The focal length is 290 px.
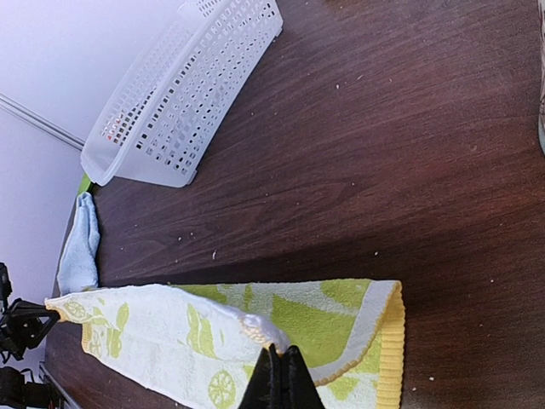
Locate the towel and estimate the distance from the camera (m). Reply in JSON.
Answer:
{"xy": [161, 328], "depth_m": 0.248}

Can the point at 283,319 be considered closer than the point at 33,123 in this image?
Yes

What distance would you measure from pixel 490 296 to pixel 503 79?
154 mm

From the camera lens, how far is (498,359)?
10.5cm

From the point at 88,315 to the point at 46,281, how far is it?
1.805ft

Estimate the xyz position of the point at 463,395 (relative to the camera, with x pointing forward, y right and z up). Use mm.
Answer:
(108, 100, -104)

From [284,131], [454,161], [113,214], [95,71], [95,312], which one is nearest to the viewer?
[454,161]

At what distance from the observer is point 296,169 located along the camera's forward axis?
244 millimetres

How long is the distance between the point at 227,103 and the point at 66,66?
60.0 cm

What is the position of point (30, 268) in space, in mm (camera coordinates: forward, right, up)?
(611, -717, -192)

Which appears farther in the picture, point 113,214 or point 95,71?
point 95,71

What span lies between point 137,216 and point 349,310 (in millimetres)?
350

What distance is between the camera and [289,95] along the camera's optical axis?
0.289 m

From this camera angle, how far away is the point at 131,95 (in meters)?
0.431

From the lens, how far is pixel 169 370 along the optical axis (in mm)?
238

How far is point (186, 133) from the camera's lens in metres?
0.297

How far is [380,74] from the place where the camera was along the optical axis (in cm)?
22.8

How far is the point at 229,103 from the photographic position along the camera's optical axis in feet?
1.104
